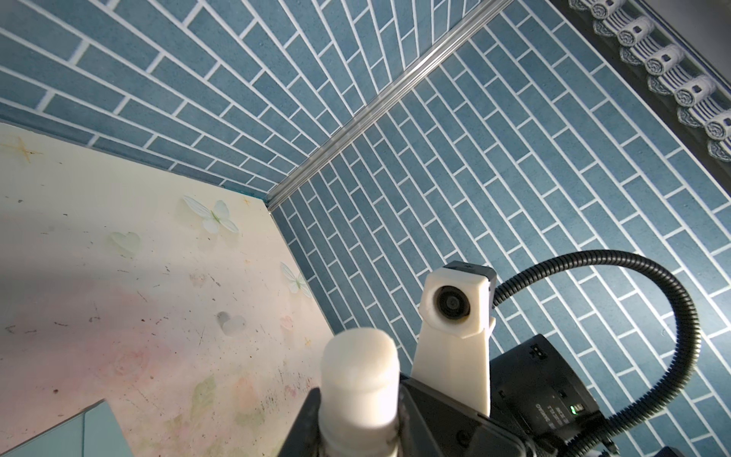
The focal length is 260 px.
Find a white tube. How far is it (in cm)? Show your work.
Location: (359, 389)
Endpoints: (320, 391), (397, 393)
Apparent size = sqrt((397 - 320)**2 + (393 - 391)**2) = 77 px
True size ~ 2.1 cm
Depth = focal length * true size / apparent size = 260 * 2.1 / 77 = 7.1 cm
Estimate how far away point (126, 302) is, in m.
0.312
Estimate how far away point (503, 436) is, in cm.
12.8
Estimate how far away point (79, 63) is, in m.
0.317
